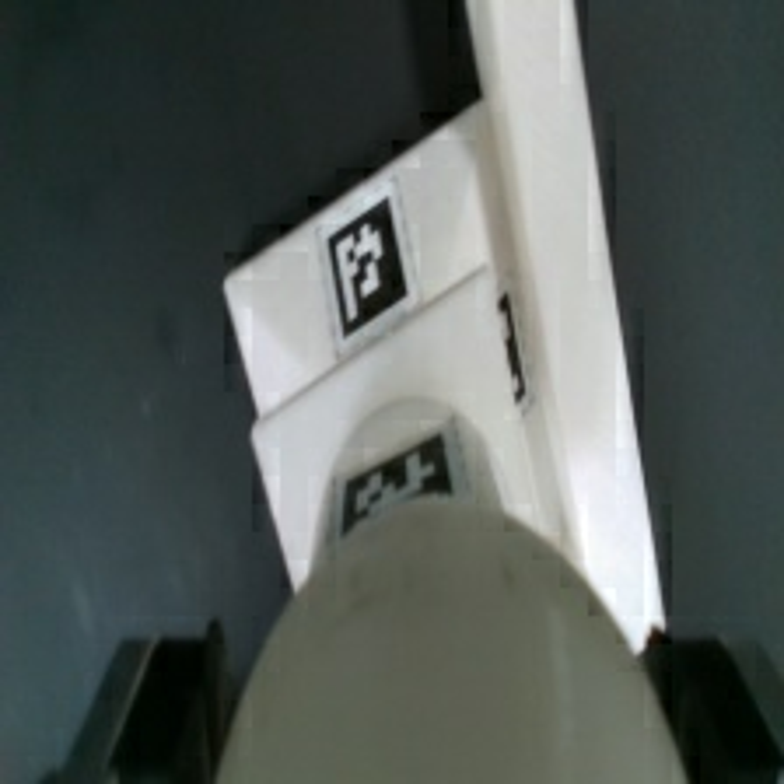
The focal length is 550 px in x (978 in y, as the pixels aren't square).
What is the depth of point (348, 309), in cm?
16.3
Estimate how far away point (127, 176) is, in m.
0.171
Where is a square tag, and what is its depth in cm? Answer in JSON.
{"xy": [365, 246], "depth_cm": 16.5}
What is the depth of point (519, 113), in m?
0.145
